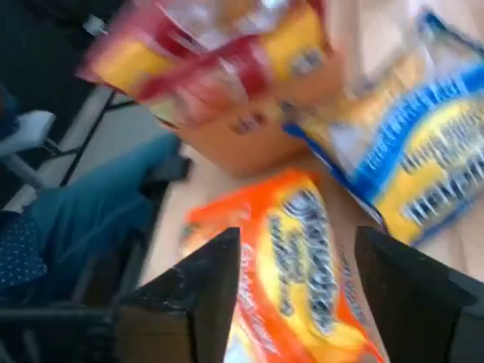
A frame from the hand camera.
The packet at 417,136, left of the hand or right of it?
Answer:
right
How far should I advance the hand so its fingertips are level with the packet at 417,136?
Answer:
0.091 m
